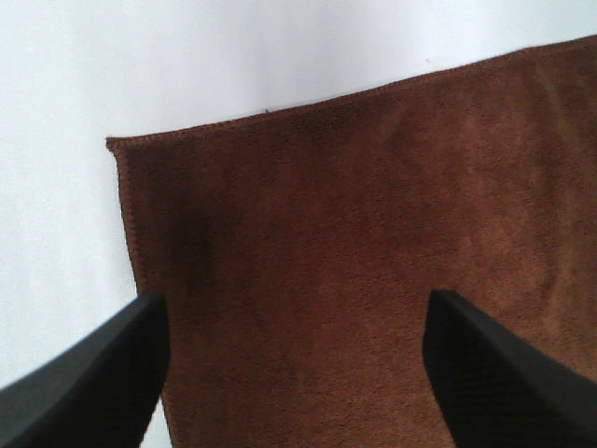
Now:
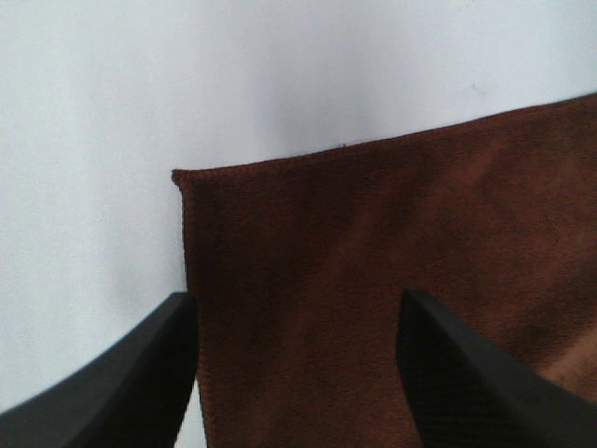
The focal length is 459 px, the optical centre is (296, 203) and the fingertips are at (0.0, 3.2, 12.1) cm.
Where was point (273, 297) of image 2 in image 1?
[209, 248]
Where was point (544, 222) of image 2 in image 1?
[447, 173]
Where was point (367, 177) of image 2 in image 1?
[288, 139]
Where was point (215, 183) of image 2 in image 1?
[147, 148]
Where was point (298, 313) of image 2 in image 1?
[233, 260]
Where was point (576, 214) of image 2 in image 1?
[475, 165]
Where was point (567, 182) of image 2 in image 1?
[468, 137]
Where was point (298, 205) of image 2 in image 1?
[226, 166]
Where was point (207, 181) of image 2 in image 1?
[139, 146]
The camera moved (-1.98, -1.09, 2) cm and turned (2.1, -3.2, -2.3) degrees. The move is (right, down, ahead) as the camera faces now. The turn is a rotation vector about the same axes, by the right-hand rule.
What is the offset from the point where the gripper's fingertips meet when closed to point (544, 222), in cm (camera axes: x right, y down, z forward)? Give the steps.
In image 1: (447, 173)
Lens distortion: small
Without the rotation = (447, 173) rotated by (-2.1, 3.2, 2.3) degrees = (476, 196)
Parallax in x = 476 - 544 = -68 px
Pixels from centre = 476 - 296 = 180 px
Depth = (focal length × move right - pixels from centre × move ahead) / parallax = (459 × (-1.98) - 180 × 2) / (-68) = (-908.82 - 360) / (-68) = -1268.82 / (-68) = 18.7 cm
Right of the camera = (x - centre x) × depth / focal length = (544 - 296) × 18.7 / 459 = 10.1 cm
Down from the camera = (y - centre y) × depth / focal length = (222 - 203) × 18.7 / 459 = 0.8 cm
Offset = (right, down, depth) - fingertips = (10.1, 0.8, 18.7) - (0.0, 3.2, 12.1) = (10.1, -2.4, 6.6) cm
Between the fingers? no
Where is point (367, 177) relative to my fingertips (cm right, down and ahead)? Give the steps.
In image 1: (288, 139)
Lens distortion: small
Without the rotation = (288, 139) rotated by (-2.1, 3.2, 2.3) degrees = (316, 156)
Parallax in x = 316 - 367 = -51 px
Pixels from centre = 316 - 296 = 20 px
Depth = (focal length × move right - pixels from centre × move ahead) / parallax = (459 × (-1.98) - 20 × 2) / (-51) = (-908.82 - 40) / (-51) = -948.82 / (-51) = 18.6 cm
Right of the camera = (x - centre x) × depth / focal length = (367 - 296) × 18.6 / 459 = 2.9 cm
Down from the camera = (y - centre y) × depth / focal length = (177 - 203) × 18.6 / 459 = -1.1 cm
Offset = (right, down, depth) - fingertips = (2.9, -1.1, 18.6) - (0.0, 3.2, 12.1) = (2.9, -4.3, 6.5) cm
Between the fingers? no
